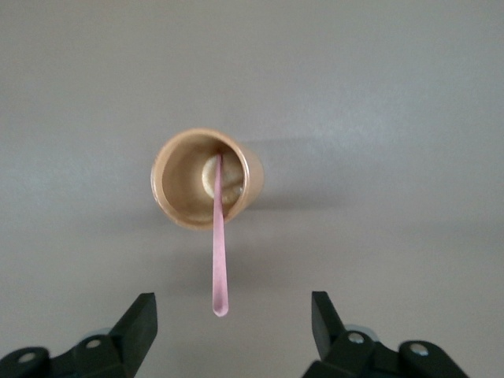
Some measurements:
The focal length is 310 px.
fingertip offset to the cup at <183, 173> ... 6.1 cm left, then 5.9 cm up, then 16.0 cm forward
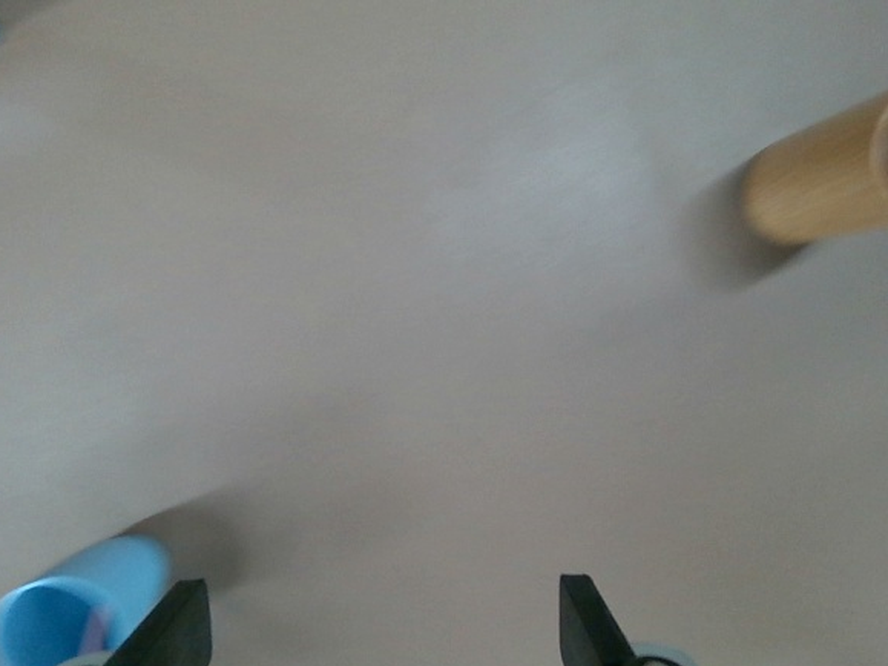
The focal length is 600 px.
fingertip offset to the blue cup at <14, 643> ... 24.5 cm left, then 13.4 cm down, then 19.3 cm forward
